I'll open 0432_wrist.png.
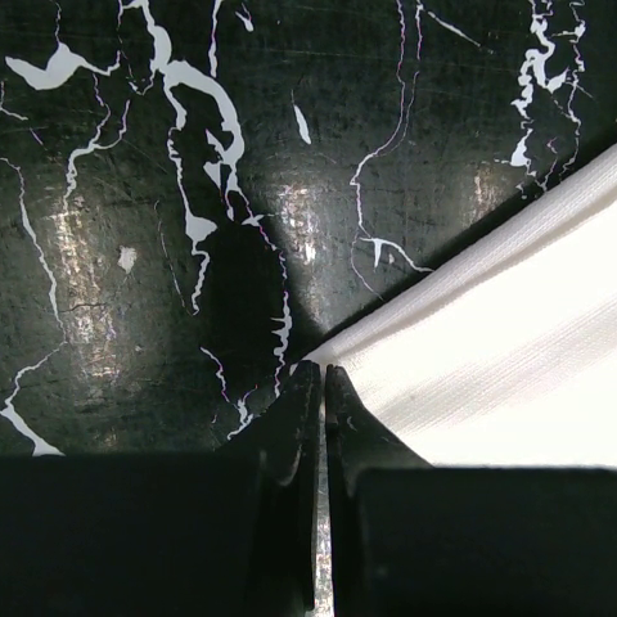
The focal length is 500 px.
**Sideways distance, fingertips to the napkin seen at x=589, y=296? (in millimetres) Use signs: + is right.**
85

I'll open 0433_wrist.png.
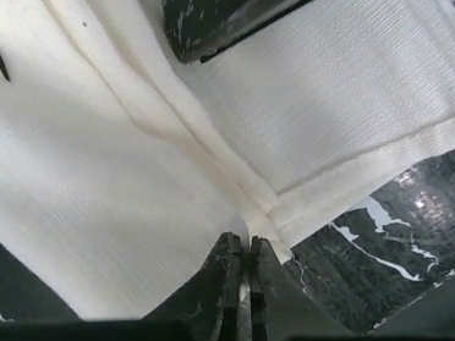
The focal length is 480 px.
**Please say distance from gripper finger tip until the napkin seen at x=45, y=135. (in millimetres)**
78

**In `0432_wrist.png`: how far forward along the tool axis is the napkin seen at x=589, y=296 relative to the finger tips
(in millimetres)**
28

